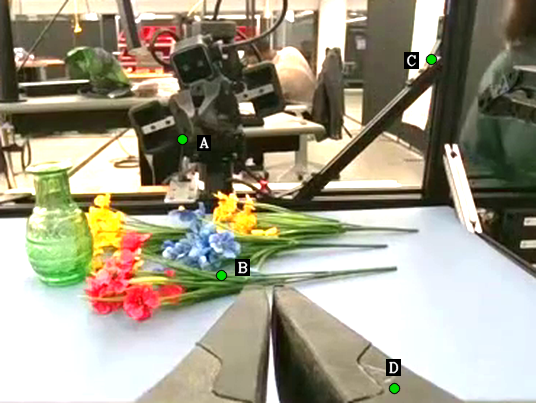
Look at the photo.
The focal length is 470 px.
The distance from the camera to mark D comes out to 61 millimetres.
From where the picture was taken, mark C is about 777 millimetres away.
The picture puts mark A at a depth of 587 millimetres.
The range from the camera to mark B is 509 millimetres.
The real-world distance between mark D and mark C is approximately 795 millimetres.
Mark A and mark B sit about 186 millimetres from each other.
